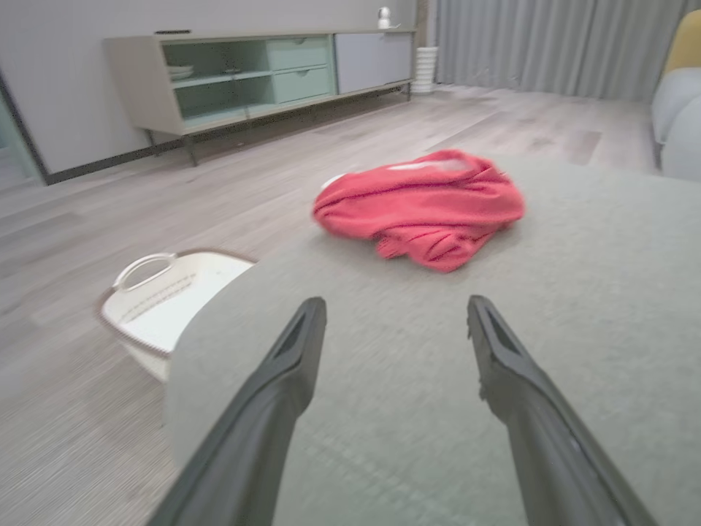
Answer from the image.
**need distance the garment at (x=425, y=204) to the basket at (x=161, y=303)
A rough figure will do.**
25 in

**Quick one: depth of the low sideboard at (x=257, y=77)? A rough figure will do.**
70 in

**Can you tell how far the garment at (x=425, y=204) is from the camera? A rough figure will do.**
10 in

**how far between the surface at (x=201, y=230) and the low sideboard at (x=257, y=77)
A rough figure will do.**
39 in

